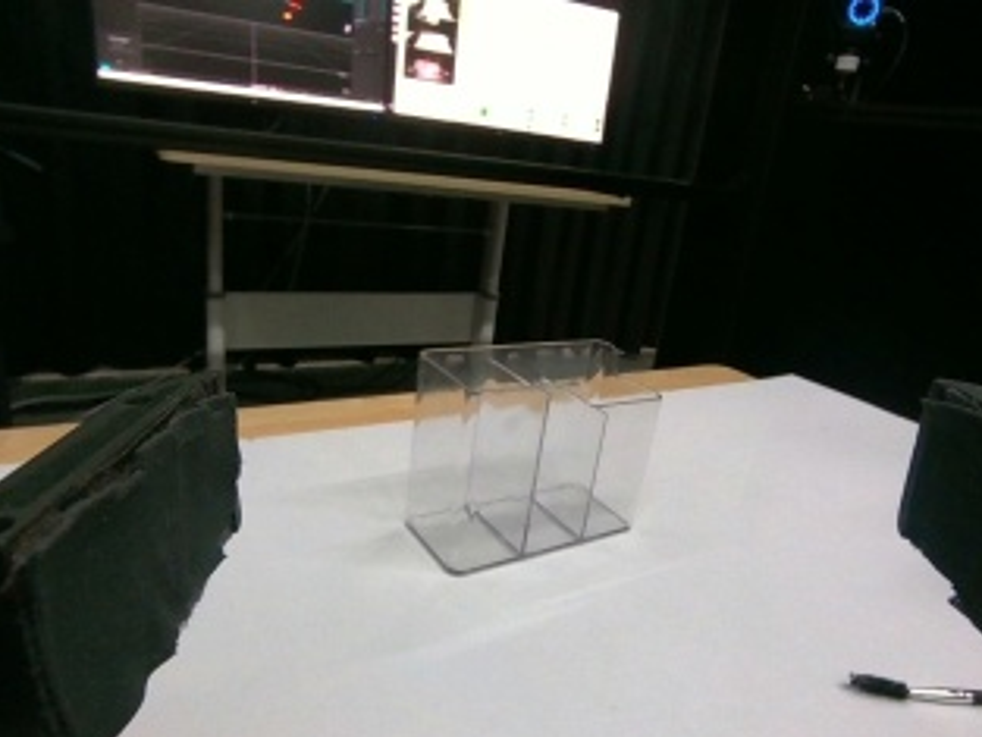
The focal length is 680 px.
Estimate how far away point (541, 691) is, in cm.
27.8
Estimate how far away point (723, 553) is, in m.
0.40
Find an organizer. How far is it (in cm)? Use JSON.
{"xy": [534, 428], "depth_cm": 33.8}
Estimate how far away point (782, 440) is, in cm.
58.1
